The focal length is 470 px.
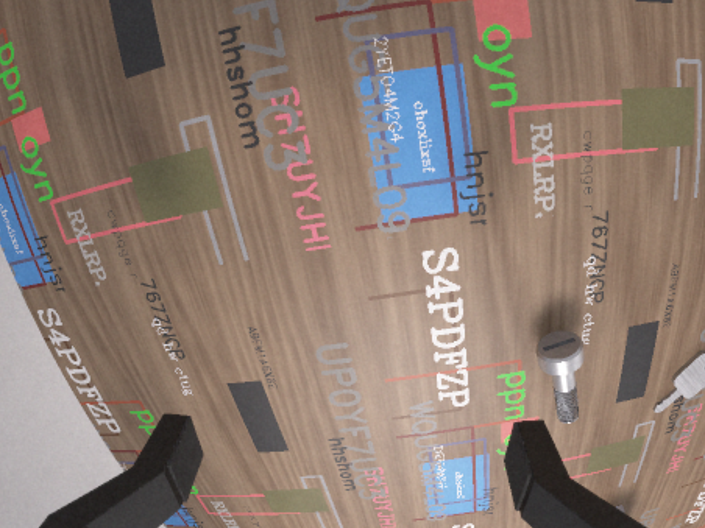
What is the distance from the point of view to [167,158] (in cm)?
18.3

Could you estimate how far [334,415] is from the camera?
23.9 cm

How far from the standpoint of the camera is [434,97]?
0.17 m

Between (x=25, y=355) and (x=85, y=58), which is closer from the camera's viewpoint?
(x=85, y=58)

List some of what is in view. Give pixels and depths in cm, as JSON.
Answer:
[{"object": "bolt", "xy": [560, 363], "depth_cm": 19.3}, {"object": "key", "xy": [690, 379], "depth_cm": 22.0}]

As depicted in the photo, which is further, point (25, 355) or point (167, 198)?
point (25, 355)

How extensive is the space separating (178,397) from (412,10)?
0.22 metres

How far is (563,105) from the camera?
166 mm

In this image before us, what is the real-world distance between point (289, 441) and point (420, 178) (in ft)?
0.53

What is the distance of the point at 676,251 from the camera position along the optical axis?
19.0 cm

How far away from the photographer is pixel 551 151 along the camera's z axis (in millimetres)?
175

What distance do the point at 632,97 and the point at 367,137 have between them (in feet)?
0.36

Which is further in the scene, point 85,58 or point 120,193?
point 120,193

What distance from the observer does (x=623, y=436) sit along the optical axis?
24.4 centimetres

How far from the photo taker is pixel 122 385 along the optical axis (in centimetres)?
24.0

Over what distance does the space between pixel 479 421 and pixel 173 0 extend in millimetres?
246

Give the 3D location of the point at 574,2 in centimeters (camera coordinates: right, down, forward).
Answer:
(8.3, -10.1, 14.8)

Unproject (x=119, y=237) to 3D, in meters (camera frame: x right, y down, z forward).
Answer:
(-0.107, -0.012, 0.200)
